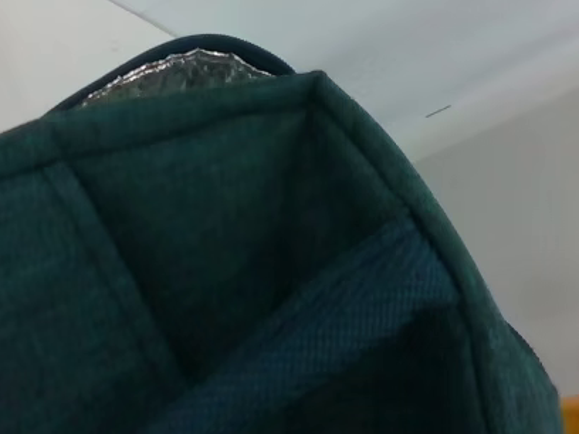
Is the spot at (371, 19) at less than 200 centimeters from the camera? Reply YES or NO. YES.
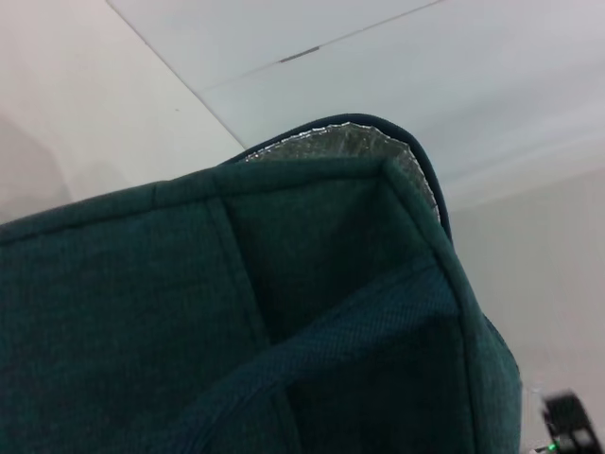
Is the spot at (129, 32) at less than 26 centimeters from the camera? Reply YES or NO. NO.
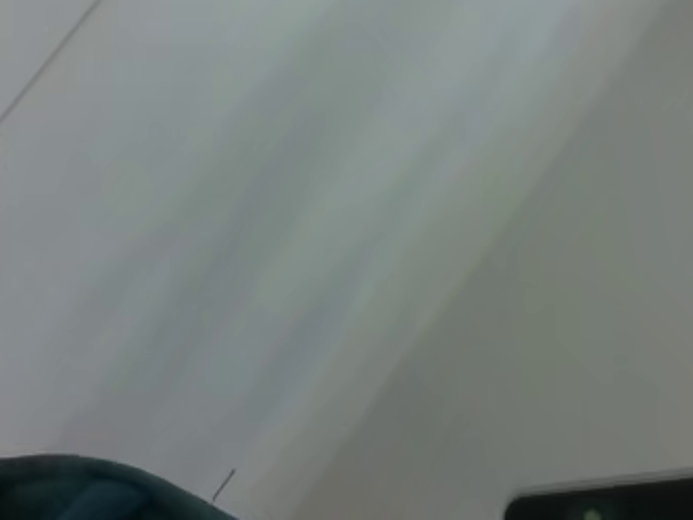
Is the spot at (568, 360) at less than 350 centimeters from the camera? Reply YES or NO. YES.
